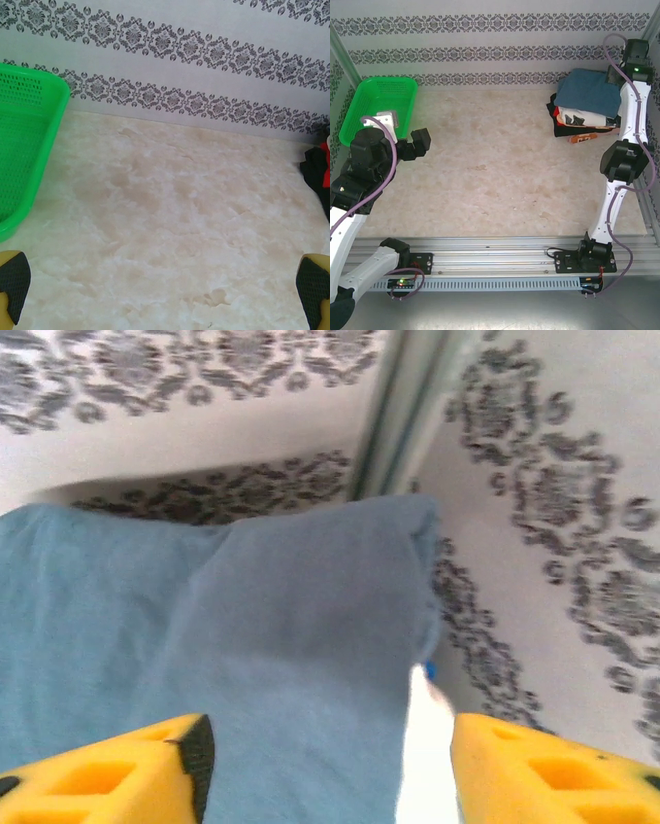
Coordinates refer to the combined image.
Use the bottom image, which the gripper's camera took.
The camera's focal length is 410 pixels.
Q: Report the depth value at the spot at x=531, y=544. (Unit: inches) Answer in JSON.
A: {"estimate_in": 8.7}
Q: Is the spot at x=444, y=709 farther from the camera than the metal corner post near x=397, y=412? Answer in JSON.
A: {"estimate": false}
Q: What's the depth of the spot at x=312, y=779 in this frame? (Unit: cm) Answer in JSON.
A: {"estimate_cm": 15.9}
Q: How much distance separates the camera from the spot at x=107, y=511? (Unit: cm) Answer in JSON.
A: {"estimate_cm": 29.4}
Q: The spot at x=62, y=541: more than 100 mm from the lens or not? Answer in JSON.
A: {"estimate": true}
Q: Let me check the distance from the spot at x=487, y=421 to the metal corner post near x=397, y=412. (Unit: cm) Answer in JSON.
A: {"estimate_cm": 7.0}
